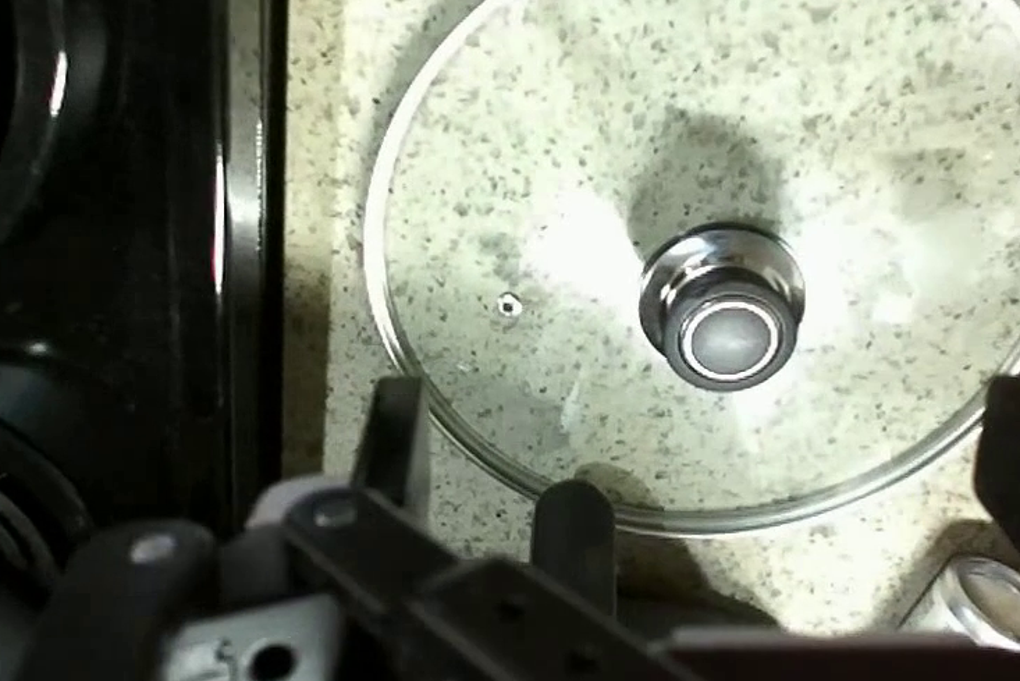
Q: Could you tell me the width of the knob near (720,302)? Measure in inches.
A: 2.2in
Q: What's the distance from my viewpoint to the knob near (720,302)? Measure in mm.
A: 338mm
